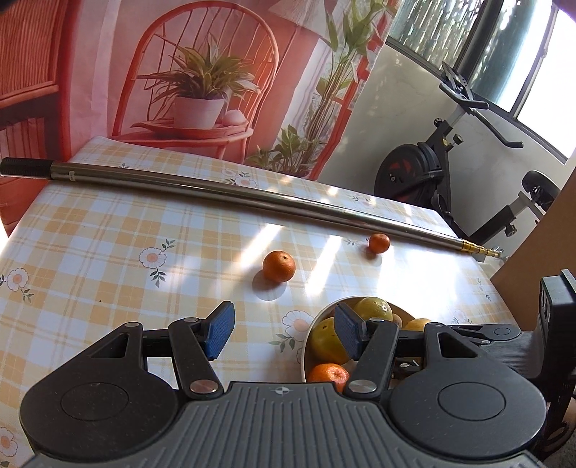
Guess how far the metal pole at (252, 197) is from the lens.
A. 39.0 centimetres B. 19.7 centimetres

A. 39.0 centimetres

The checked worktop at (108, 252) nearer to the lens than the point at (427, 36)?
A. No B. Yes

B. Yes

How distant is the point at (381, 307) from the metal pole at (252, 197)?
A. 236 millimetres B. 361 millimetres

A. 236 millimetres

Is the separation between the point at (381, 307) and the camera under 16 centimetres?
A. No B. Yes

A. No

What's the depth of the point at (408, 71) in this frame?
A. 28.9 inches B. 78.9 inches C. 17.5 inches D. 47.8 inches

D. 47.8 inches

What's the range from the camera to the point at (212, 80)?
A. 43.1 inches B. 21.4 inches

B. 21.4 inches

